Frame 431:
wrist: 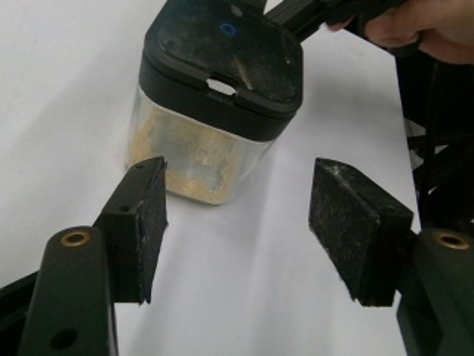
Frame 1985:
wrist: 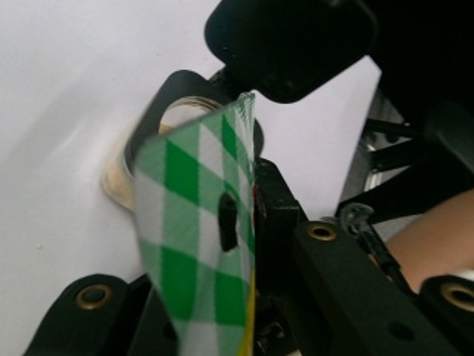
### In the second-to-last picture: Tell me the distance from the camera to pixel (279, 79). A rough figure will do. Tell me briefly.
Estimated at 15 cm.

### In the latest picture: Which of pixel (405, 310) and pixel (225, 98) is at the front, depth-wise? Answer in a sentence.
Pixel (405, 310) is nearer the lens.

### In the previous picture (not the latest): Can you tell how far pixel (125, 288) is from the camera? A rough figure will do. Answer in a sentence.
Pixel (125, 288) sits about 8 cm away.

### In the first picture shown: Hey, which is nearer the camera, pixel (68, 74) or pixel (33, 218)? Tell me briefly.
Pixel (33, 218), by the look of it.

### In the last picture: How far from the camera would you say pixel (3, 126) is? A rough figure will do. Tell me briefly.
20 cm from the camera.

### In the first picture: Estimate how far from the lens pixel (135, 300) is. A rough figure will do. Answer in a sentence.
It's roughly 8 cm from the lens.

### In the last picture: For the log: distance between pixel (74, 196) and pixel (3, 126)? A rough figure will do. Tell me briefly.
roughly 6 cm

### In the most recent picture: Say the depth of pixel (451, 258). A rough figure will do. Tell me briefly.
Roughly 31 cm.

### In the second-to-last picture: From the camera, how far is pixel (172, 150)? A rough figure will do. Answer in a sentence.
The depth is 16 cm.

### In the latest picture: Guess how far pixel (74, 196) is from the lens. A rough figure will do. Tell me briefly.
About 21 cm.

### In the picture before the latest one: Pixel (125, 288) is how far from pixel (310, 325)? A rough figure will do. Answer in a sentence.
That's roughly 14 cm.

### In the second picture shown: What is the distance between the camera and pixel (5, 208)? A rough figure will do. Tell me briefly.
Close to 19 cm.

